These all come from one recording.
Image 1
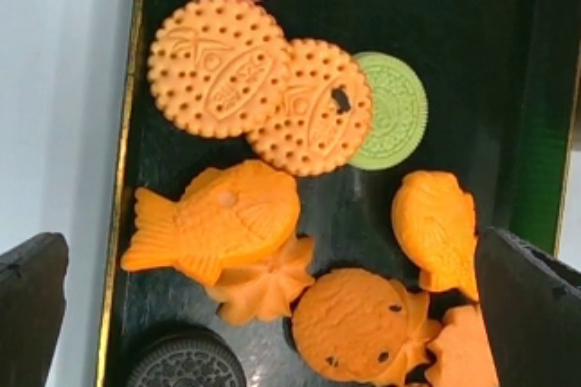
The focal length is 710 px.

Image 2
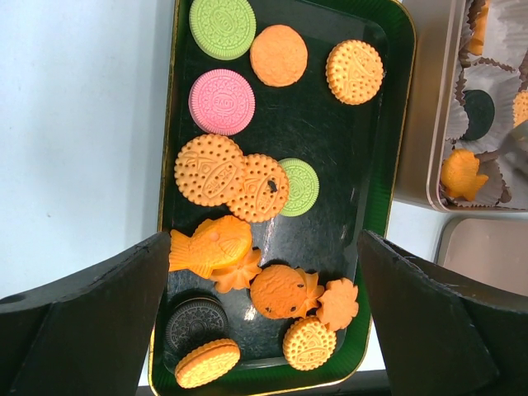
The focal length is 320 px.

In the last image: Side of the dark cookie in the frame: right.
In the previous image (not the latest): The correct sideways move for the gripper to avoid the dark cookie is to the right.
